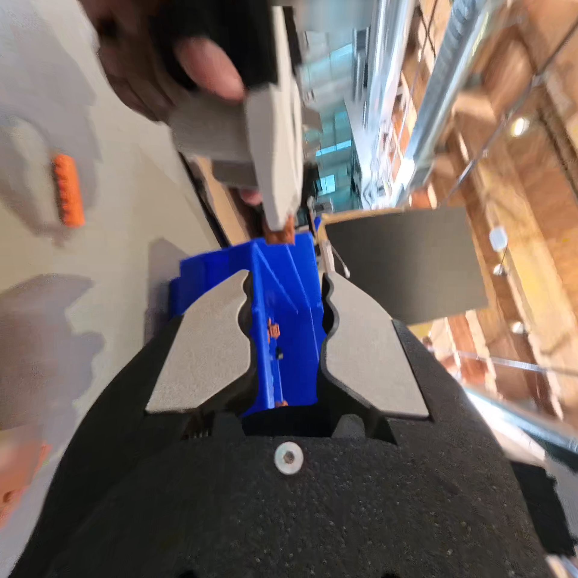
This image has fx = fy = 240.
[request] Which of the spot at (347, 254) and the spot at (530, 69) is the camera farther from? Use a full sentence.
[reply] Of the pair the spot at (347, 254) and the spot at (530, 69), the one farther out is the spot at (530, 69).
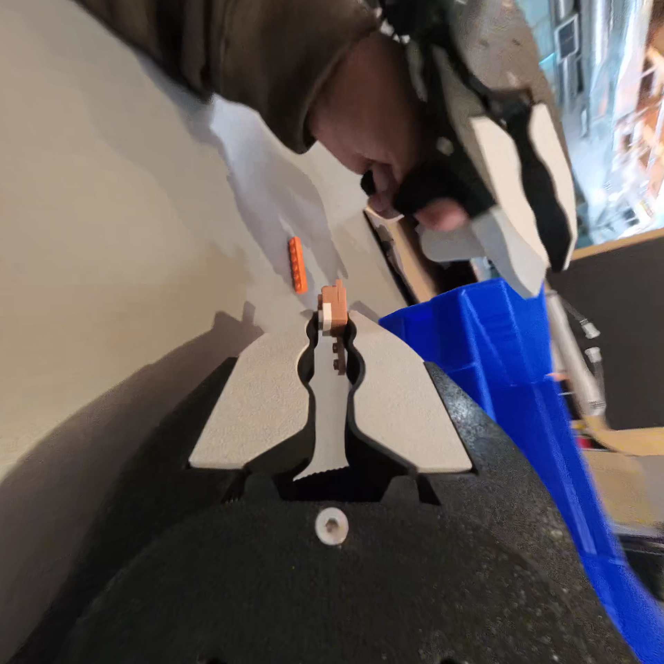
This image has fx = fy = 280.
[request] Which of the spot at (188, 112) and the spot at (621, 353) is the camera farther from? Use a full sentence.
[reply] Of the pair the spot at (188, 112) and the spot at (621, 353), the one farther out is the spot at (621, 353).
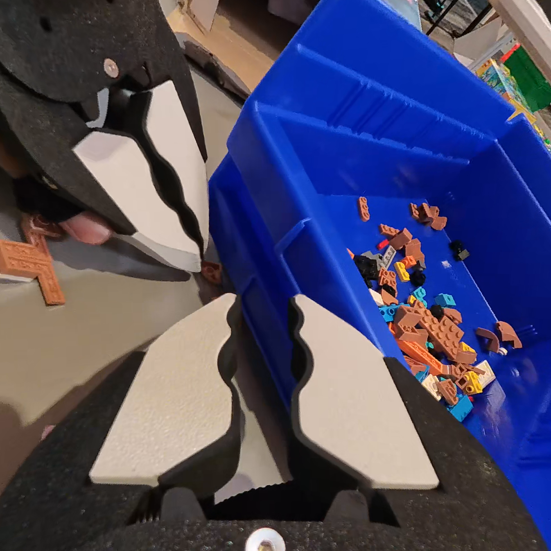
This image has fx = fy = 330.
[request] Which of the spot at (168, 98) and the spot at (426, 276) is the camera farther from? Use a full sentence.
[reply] Of the pair the spot at (168, 98) and the spot at (426, 276), the one farther out is the spot at (426, 276).
